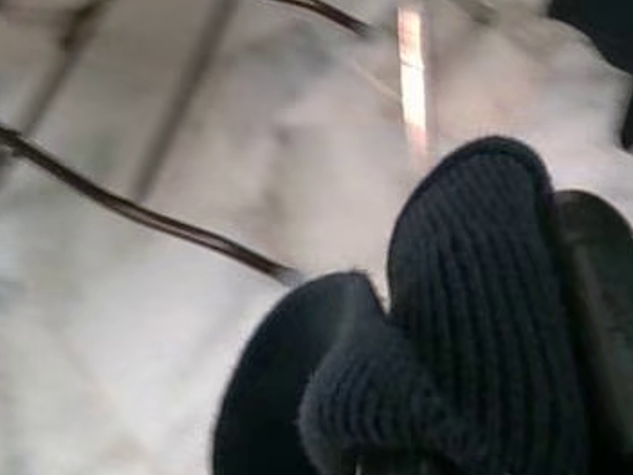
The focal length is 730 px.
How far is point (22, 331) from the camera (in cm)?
98.5
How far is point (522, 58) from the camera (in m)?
1.044
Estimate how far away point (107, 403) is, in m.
0.898
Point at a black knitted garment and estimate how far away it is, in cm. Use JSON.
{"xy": [466, 380], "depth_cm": 6.0}
